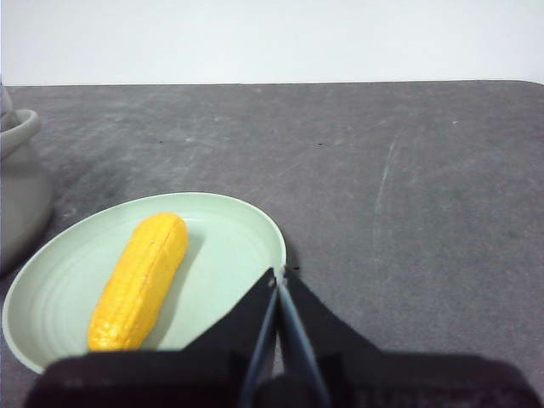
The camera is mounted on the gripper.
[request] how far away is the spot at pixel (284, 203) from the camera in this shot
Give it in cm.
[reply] Approximately 40.1 centimetres
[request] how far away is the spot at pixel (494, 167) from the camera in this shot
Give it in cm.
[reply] Approximately 44.0 centimetres
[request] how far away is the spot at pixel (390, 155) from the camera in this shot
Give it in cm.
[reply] Approximately 47.9 centimetres
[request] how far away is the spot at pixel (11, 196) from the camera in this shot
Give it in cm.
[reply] Approximately 29.9 centimetres
